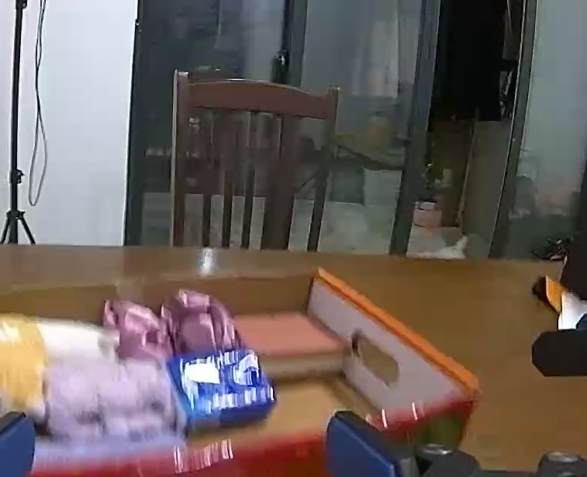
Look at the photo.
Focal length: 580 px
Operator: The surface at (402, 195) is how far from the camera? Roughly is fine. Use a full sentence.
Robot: From the viewpoint of this photo, the surface at (402, 195) is 2.5 m away.
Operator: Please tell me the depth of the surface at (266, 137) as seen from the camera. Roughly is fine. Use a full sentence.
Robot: The surface at (266, 137) sits 1.7 m from the camera.
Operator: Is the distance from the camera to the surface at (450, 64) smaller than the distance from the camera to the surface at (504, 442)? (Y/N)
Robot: N
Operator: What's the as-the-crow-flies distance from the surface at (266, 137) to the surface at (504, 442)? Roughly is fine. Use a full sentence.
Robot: Taking depth into account, the surface at (266, 137) and the surface at (504, 442) are 1.4 m apart.
